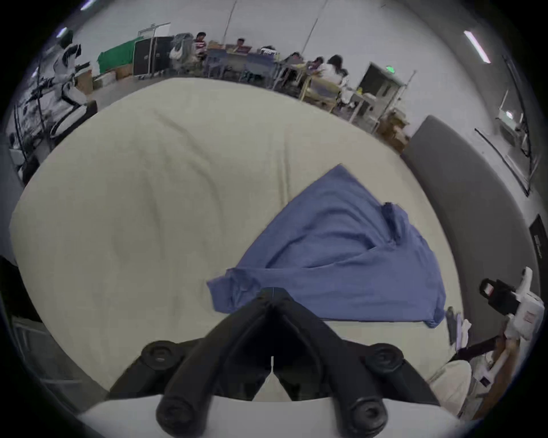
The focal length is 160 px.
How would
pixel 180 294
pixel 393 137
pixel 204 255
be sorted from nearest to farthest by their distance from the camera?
pixel 180 294 → pixel 204 255 → pixel 393 137

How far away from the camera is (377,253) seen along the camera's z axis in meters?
0.291

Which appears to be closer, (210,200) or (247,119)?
(210,200)

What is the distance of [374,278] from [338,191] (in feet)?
0.715

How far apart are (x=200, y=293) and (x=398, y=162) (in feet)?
4.196

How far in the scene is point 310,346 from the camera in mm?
74

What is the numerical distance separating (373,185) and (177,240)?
22.53 inches

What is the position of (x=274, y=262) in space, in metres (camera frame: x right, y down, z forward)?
(0.001, 0.060, 0.220)

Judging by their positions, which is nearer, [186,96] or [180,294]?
[180,294]

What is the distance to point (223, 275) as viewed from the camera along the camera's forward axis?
202mm

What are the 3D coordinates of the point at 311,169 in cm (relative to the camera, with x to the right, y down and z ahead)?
(9.9, -13.2, 40.6)

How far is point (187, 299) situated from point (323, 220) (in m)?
0.257

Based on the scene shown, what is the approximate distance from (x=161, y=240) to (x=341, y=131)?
90.7 centimetres

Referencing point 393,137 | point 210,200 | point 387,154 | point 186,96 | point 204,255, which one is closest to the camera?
point 204,255

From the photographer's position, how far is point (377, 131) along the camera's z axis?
4395 mm

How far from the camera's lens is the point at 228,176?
308mm

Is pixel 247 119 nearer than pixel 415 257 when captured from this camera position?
No

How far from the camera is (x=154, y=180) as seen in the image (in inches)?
9.87

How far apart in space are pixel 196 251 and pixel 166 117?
479mm

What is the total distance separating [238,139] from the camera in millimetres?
394

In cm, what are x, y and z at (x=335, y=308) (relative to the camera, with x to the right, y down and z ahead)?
(7.5, 10.9, 17.1)

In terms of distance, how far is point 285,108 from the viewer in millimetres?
684

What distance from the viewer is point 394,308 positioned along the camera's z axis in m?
0.232
